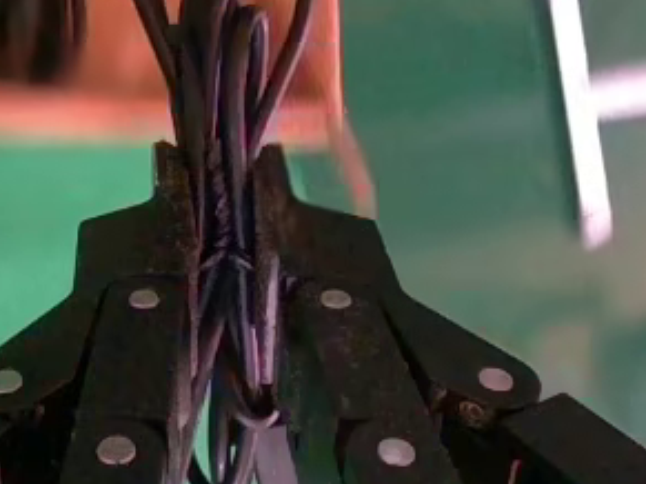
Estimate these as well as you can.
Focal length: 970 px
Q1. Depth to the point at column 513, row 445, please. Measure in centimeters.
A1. 10.0 cm or so.

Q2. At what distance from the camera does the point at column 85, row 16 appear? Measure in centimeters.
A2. The depth is 41.3 cm.

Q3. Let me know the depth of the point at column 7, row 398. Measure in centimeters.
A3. 9.6 cm, roughly.

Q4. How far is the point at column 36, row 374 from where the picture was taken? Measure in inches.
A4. 4.0 in from the camera.

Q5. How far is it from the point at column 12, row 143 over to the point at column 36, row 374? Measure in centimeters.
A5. About 31.7 cm.

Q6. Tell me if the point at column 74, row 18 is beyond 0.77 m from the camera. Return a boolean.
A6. false

